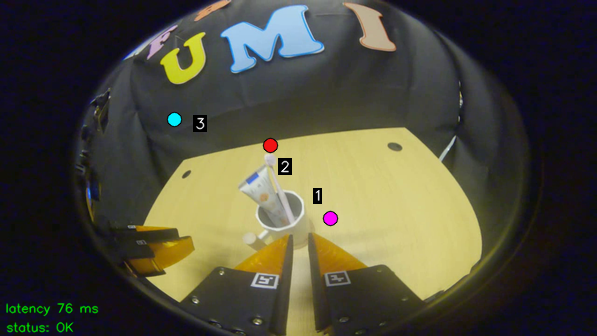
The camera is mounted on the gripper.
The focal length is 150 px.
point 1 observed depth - 31.4cm
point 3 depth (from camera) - 54.8cm
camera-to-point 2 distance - 63.4cm
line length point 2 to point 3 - 55.4cm
